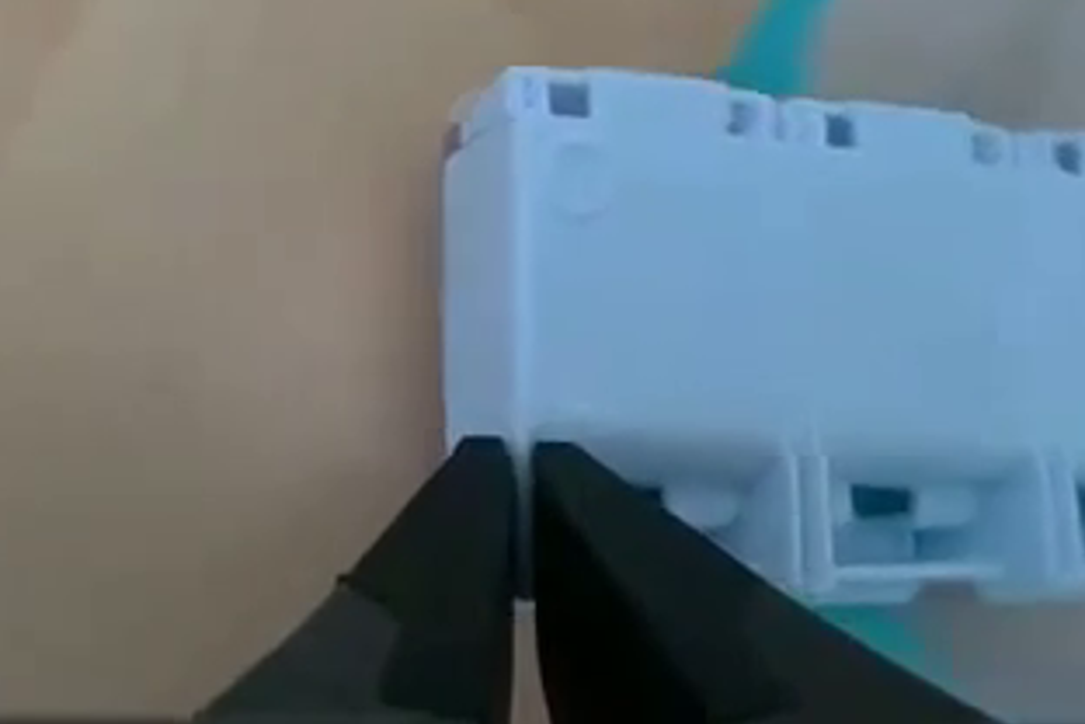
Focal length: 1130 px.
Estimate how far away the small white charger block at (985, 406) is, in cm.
13.1
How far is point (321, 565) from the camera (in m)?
0.127
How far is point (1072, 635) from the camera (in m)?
0.154
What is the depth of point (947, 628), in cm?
14.8
